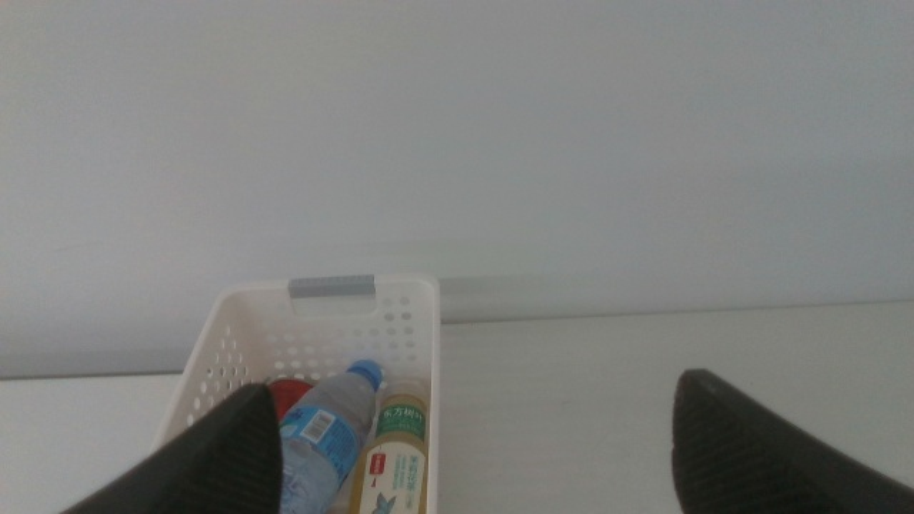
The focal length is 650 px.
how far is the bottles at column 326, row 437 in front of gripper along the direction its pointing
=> 28.0 cm
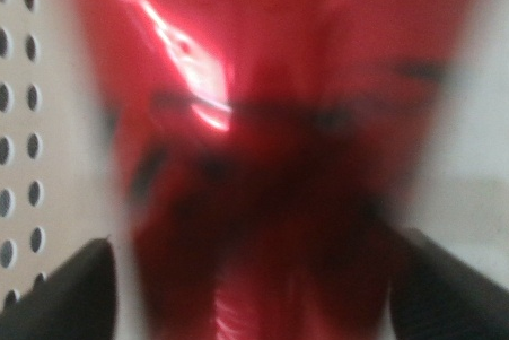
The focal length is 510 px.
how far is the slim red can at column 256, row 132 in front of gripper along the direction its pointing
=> 3.9 cm
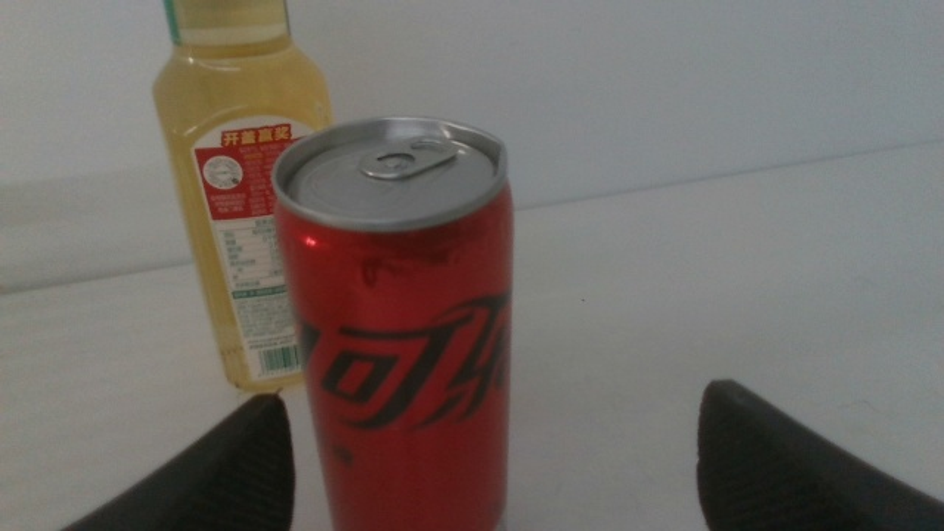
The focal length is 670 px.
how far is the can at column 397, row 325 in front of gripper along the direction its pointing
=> 3.4 cm
